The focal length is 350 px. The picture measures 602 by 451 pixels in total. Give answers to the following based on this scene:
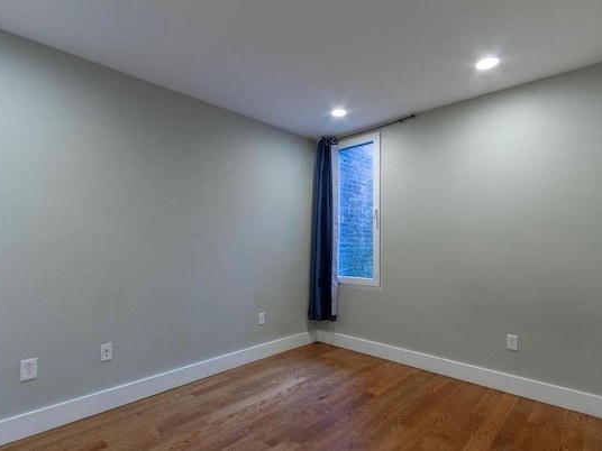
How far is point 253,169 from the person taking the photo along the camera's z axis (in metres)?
3.35

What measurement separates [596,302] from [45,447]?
135 inches

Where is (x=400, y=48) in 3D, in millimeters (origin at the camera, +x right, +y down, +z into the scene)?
(608, -1081, 2150)

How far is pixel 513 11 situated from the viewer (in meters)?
1.80

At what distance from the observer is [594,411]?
7.41 ft

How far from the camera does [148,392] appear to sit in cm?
255

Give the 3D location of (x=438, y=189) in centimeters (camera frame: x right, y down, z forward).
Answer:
(120, -32, 308)

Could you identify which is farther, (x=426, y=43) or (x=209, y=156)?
(x=209, y=156)

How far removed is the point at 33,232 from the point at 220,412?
5.29 feet

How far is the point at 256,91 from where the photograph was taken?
276 cm

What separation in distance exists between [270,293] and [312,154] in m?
1.62

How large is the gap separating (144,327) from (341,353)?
6.27 feet

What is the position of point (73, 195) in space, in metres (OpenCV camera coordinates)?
(-1.45, -0.19, 2.23)

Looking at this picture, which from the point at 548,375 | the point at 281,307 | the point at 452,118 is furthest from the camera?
the point at 281,307

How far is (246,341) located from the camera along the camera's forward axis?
3.24 metres

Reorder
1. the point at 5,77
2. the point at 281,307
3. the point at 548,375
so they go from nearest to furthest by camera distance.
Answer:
the point at 5,77, the point at 548,375, the point at 281,307

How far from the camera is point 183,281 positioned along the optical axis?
2793 millimetres

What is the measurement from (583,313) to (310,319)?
7.72 feet

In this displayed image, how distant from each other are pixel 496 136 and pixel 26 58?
3240mm

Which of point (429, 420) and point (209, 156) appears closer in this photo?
point (429, 420)

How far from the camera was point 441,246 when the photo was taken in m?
3.03

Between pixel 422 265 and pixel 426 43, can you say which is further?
pixel 422 265

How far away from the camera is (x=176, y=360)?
2.74 meters
